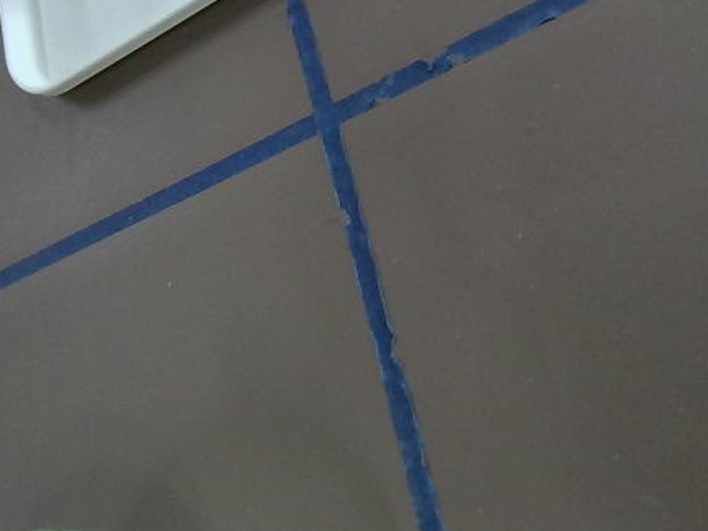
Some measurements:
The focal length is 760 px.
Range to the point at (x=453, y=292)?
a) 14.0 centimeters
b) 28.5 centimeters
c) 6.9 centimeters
b)
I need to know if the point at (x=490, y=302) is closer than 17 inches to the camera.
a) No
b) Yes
b)
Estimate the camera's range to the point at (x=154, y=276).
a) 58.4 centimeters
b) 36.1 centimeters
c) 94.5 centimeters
b)
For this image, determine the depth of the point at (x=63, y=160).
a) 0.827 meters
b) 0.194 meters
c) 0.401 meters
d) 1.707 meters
c)
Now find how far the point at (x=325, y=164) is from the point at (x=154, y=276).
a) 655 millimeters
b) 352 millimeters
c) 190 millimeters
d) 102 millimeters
d)
